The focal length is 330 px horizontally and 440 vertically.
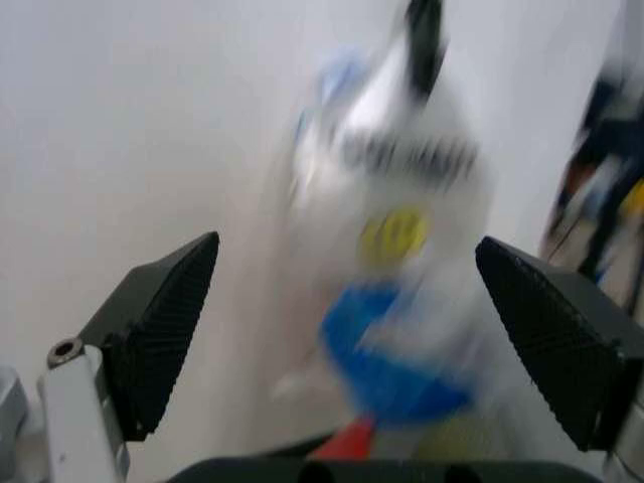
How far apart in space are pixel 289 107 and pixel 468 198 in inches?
12.23

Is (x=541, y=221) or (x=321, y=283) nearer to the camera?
(x=321, y=283)

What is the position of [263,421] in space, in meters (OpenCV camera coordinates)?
(-0.094, 0.211, 0.523)

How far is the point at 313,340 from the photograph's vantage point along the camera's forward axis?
435 mm

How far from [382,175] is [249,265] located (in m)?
0.200

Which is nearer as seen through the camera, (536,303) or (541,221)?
(536,303)

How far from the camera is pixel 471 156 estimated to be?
51.2 cm

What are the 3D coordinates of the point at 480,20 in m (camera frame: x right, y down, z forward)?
(0.243, -0.258, 0.500)

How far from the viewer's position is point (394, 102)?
1.424 feet

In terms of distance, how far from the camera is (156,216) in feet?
1.203

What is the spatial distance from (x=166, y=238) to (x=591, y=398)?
0.388m

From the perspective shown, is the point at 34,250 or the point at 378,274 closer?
the point at 34,250

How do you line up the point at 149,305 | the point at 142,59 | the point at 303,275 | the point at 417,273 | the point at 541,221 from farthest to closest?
the point at 541,221, the point at 417,273, the point at 303,275, the point at 142,59, the point at 149,305

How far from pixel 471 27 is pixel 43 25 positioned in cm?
52.7

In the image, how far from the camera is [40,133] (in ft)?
0.988

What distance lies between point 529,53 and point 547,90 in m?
0.090

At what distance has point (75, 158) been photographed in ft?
1.044

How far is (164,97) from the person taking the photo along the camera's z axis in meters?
0.338

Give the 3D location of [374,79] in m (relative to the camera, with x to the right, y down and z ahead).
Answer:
(0.069, -0.160, 0.424)

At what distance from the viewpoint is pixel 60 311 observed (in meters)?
0.348

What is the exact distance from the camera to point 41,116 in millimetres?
298

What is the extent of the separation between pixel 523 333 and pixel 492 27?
54.2cm

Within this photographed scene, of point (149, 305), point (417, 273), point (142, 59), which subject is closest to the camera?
point (149, 305)
